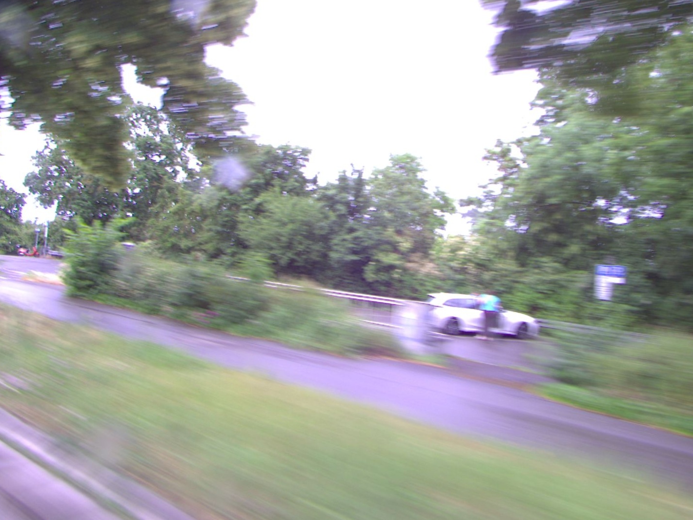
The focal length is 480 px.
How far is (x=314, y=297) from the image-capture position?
1045cm

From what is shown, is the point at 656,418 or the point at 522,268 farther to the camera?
the point at 522,268

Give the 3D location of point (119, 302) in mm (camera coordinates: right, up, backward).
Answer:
(-5626, -1034, -12457)

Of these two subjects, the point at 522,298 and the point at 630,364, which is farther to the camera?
the point at 522,298

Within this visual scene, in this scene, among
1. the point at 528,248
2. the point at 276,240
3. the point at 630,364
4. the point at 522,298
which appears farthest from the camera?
the point at 276,240

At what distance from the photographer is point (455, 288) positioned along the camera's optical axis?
22549 millimetres

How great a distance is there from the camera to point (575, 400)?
6.18 metres

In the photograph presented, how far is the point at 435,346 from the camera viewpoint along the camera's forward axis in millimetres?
11150

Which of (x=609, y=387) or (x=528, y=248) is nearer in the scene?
(x=609, y=387)

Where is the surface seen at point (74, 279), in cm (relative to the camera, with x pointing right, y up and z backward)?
(-728, -51, -1353)

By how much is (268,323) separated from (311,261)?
57.3 feet

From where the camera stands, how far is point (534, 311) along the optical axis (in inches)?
811

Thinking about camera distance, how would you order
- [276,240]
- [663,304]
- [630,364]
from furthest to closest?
[276,240] → [663,304] → [630,364]

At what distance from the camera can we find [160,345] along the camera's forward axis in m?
6.84

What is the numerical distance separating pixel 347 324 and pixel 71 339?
4290 millimetres

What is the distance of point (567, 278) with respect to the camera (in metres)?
20.9

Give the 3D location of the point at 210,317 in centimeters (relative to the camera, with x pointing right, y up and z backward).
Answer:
(-293, -120, -1066)

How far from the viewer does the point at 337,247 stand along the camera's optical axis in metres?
25.0

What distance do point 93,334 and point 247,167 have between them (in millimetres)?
24801

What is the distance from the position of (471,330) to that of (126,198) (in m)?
39.5

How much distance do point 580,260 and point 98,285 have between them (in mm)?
19472

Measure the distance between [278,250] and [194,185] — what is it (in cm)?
1659

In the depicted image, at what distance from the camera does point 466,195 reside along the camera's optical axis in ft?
137
